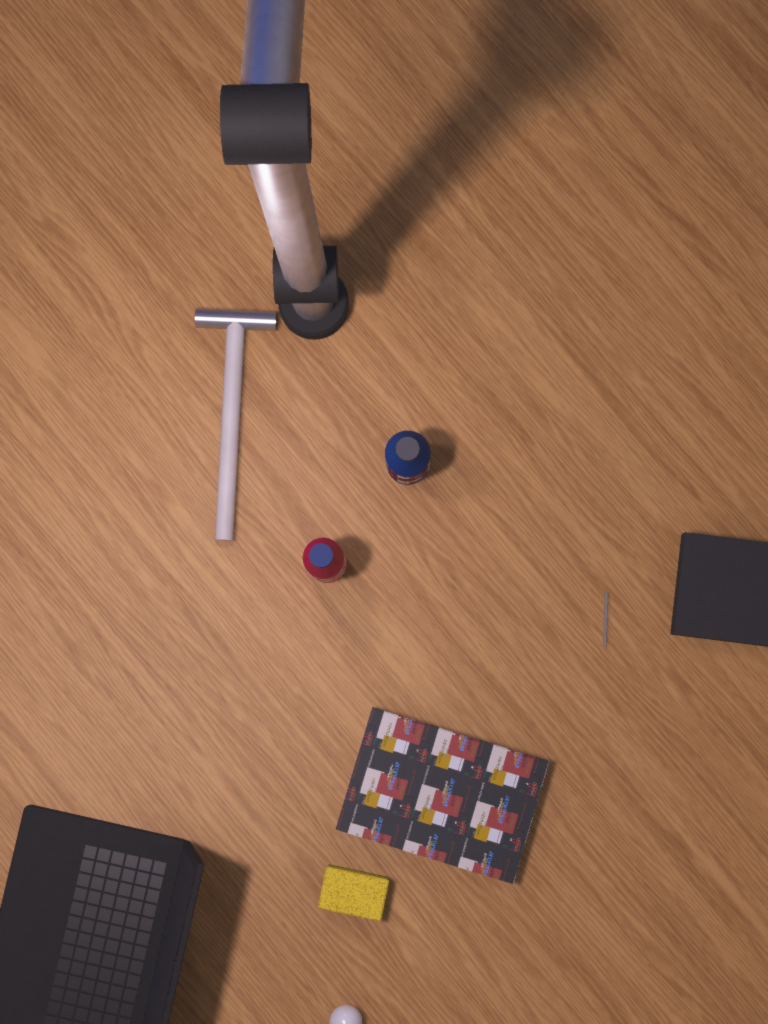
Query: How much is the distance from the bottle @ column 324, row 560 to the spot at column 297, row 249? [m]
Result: roughly 0.43 meters
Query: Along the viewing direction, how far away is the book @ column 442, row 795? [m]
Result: roughly 2.32 meters
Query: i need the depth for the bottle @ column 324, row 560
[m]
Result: roughly 2.21 meters
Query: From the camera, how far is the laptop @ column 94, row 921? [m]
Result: roughly 2.33 meters
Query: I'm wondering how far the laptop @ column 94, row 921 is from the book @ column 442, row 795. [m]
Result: roughly 0.49 meters
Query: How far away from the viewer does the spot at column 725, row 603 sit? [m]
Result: roughly 2.33 meters
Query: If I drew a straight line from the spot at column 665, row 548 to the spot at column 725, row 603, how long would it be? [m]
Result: roughly 0.11 meters
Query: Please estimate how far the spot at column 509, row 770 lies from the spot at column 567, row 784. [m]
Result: roughly 0.09 meters
